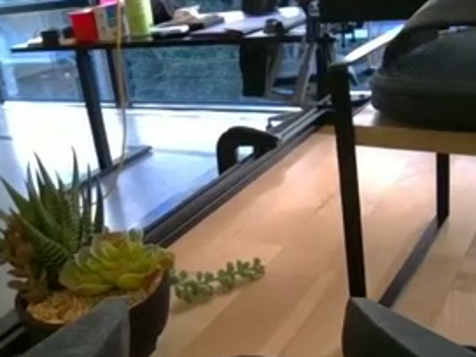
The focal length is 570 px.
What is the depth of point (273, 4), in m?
2.913
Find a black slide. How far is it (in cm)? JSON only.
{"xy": [466, 83], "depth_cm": 26.5}
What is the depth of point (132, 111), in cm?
433.5
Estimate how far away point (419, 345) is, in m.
0.081
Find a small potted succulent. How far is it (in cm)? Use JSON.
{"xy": [76, 263], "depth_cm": 35.0}
